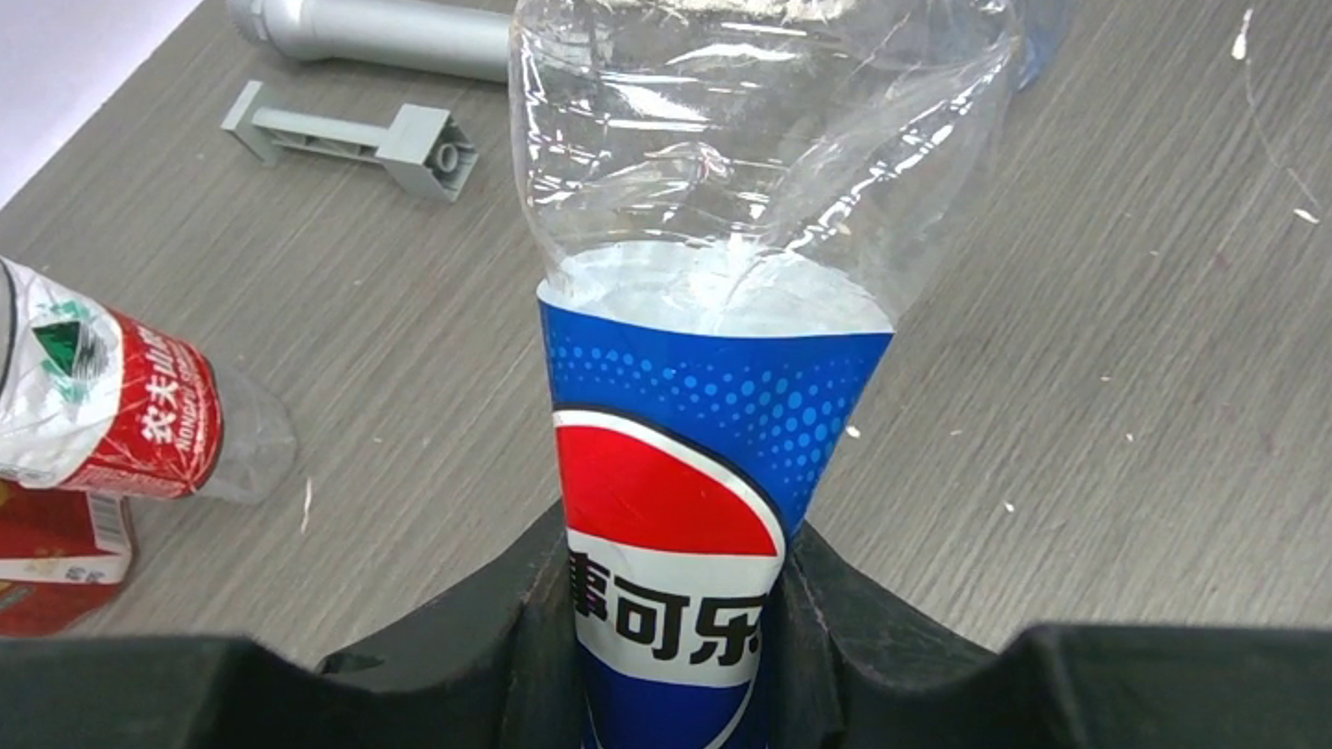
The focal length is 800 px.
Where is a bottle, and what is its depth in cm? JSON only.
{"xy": [56, 398], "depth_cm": 26.4}
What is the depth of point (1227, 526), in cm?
26.5
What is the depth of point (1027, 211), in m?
0.323
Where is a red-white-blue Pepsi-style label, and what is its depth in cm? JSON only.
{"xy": [700, 417], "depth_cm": 9.3}
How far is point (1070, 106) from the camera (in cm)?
33.6
